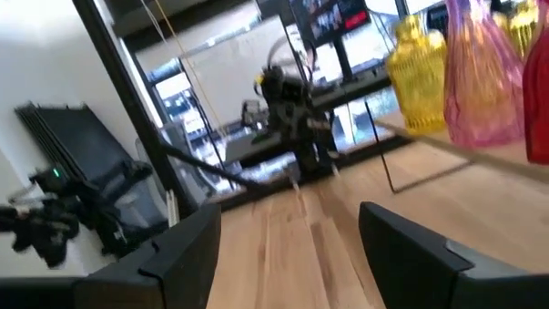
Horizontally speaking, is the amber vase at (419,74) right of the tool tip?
yes

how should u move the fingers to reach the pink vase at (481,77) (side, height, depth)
Measured from the fingertips in the gripper frame, the pink vase at (481,77) lies 16.6 centimeters to the right, 3.8 centimeters up and 15.3 centimeters forward.

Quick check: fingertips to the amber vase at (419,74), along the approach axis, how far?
Looking down the gripper's axis, the fingertips are behind the amber vase at (419,74) by 24.9 centimeters.

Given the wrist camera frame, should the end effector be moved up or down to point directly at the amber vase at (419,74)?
As shown by the wrist cam, the gripper reaches the amber vase at (419,74) in aim by moving up.

